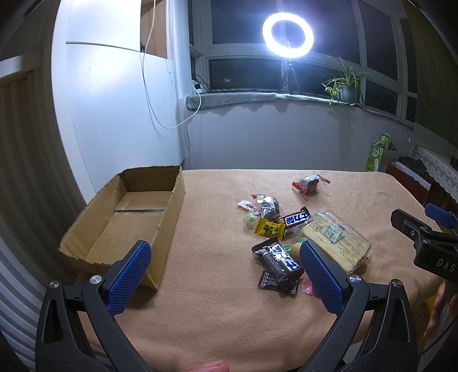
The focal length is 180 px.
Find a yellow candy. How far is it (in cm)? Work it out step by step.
Position in the image: (269, 229)
Opposite edges: (257, 223), (284, 231)
Size in the image = √((284 − 257)² + (231 − 223)²) = 28 px
Real size ≈ 4.5 cm
Distance from the camera = focal length × real size / size in the image = 180 × 4.5 / 28 = 28.9 cm
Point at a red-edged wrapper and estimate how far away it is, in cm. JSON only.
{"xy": [309, 183], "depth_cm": 35.0}
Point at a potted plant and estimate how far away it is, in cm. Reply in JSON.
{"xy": [345, 83], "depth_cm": 61.4}
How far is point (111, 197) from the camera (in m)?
0.336
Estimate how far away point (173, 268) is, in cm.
22.9
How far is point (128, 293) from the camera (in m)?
0.069
